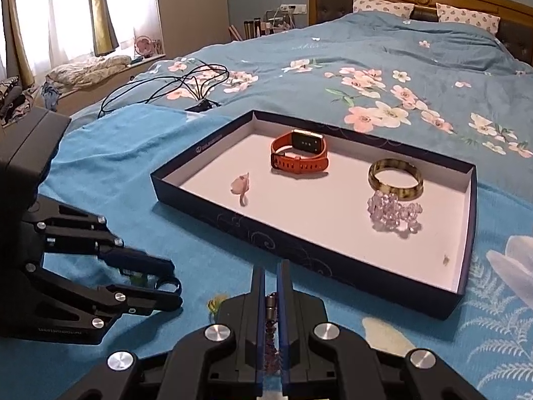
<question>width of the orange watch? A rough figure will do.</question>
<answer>7 cm.</answer>
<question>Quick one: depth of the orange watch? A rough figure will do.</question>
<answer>37 cm.</answer>
